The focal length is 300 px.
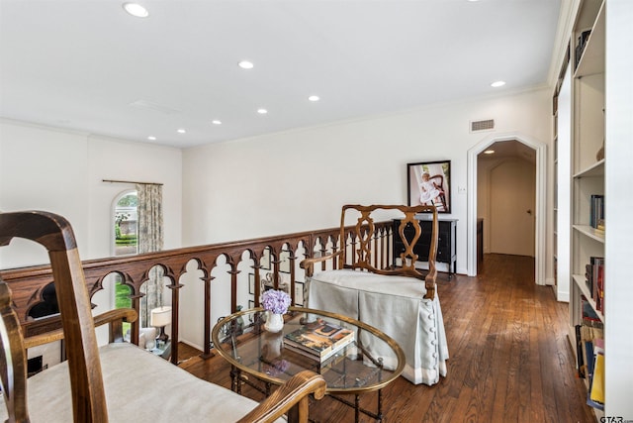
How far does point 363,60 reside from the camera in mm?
3217

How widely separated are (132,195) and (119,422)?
24.0 feet

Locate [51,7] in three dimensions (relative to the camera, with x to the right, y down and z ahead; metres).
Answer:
(-2.00, -1.54, 2.29)

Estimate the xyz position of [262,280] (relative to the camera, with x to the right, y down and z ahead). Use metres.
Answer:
(-1.14, 1.46, 6.40)

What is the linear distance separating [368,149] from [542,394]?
417 cm

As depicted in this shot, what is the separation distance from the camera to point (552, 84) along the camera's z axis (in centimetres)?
365

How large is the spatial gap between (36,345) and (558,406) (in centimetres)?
231

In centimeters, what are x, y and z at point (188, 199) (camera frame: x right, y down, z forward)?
(-339, -31, 802)

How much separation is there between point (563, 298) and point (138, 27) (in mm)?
4867

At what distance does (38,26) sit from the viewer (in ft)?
8.30

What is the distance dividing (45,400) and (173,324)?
0.89 metres

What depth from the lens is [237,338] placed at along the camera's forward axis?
1.58 metres

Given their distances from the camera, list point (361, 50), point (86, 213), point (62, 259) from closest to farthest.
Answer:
point (62, 259) < point (361, 50) < point (86, 213)

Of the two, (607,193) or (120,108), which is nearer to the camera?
(607,193)

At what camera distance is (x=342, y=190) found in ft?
18.3

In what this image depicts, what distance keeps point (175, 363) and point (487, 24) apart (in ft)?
11.4

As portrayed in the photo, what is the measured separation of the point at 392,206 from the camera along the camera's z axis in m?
2.44

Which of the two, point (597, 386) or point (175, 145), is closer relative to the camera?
point (597, 386)

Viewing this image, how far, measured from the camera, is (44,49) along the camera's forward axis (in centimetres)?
289

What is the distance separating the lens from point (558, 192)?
11.2 ft

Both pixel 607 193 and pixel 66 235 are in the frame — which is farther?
pixel 607 193

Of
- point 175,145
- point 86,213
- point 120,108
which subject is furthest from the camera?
point 175,145

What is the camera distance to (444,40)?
9.27 ft
